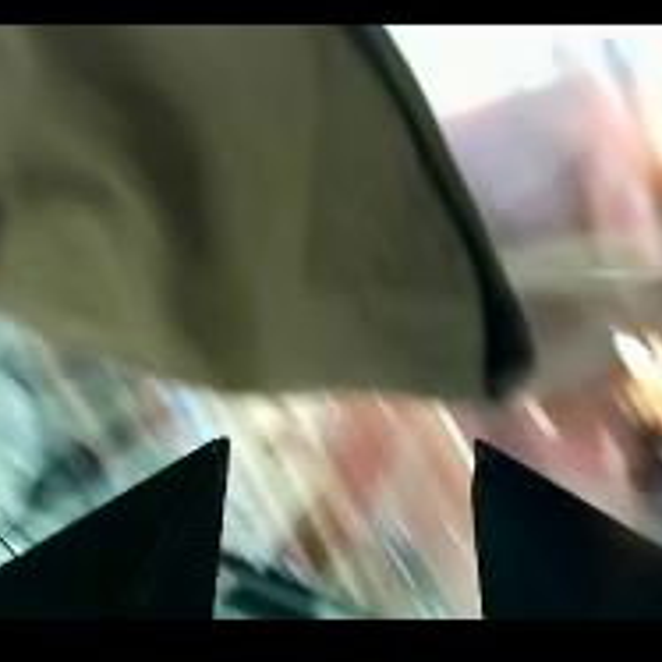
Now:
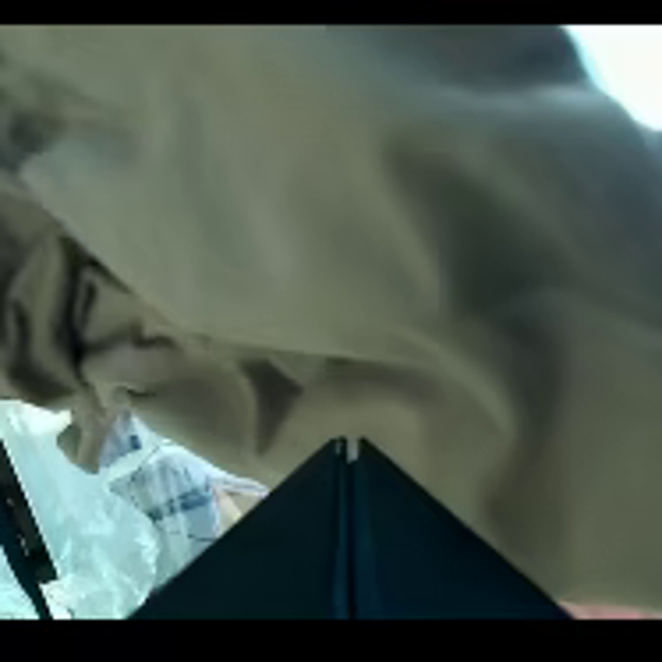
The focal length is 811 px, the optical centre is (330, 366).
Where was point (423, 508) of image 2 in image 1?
on the gripper
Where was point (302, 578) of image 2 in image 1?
on the gripper
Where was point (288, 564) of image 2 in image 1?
on the gripper
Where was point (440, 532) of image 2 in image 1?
on the gripper
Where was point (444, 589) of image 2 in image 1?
on the gripper
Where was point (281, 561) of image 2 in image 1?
on the gripper
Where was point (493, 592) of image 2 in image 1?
on the gripper
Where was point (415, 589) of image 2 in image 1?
on the gripper
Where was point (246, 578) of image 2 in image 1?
on the gripper
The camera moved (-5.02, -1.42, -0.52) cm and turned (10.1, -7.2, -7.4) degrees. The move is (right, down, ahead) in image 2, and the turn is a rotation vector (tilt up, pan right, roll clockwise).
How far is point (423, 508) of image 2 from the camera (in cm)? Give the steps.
Same point in image 1: it moves with the camera, so can't triangulate
Depth by eye ~ 13.0 cm
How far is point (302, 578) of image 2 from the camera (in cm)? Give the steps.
Same point in image 1: it moves with the camera, so can't triangulate
Depth by eye ~ 11.0 cm
